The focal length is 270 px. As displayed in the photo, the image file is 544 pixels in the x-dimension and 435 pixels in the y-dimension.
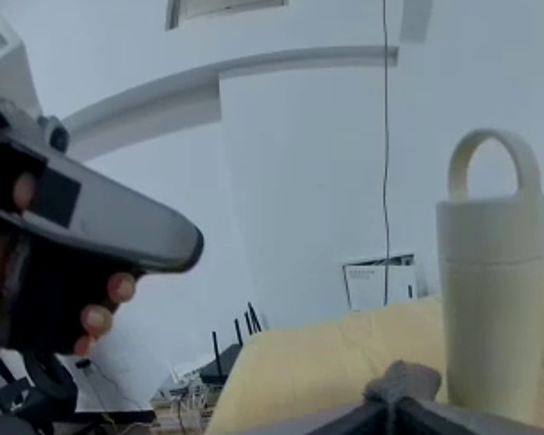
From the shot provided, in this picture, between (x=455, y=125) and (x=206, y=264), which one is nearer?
(x=455, y=125)

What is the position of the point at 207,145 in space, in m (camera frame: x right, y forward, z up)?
(-0.259, 1.147, 0.283)

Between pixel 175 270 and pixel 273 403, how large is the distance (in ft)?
0.645

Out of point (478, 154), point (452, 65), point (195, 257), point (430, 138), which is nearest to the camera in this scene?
point (195, 257)

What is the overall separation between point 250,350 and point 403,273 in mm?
645

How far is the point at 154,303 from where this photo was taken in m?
1.224

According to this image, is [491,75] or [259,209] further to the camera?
[259,209]

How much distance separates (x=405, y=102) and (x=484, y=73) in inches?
15.87

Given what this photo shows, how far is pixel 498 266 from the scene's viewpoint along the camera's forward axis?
0.280ft

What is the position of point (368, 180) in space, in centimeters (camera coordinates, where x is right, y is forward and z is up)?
(33.8, 94.9, 14.2)

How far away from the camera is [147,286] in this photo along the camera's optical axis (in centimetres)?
122.8

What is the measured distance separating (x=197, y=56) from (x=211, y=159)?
0.384 m

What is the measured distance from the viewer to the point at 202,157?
1.154m

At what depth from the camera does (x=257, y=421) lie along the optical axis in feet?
0.733

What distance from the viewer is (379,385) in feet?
0.293

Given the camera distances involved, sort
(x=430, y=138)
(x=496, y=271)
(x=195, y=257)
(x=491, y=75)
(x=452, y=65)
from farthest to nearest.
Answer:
(x=430, y=138) > (x=452, y=65) > (x=491, y=75) > (x=195, y=257) > (x=496, y=271)

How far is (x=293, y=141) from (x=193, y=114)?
44.7cm

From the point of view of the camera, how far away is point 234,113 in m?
1.030

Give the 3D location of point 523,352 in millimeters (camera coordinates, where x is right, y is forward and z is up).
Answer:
(118, 80, -65)

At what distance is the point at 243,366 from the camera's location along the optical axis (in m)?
0.339

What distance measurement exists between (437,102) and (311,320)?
0.945 meters

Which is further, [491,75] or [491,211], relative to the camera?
[491,75]

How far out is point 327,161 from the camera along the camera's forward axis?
3.199 feet
